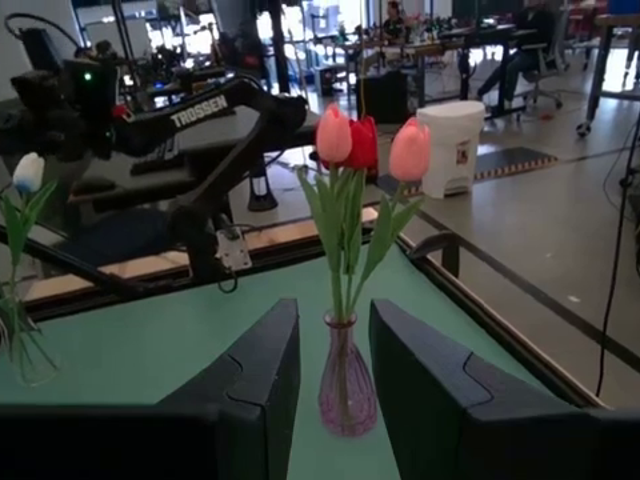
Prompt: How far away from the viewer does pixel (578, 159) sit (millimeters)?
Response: Approx. 3438 mm.

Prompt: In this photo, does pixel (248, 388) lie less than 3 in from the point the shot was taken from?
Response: Yes.

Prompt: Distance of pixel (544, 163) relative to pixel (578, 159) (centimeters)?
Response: Approx. 26 cm.

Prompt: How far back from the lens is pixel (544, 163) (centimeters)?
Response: Approx. 343 cm.

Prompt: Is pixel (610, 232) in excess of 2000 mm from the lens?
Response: Yes.

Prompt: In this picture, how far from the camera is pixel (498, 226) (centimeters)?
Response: Approx. 264 cm.

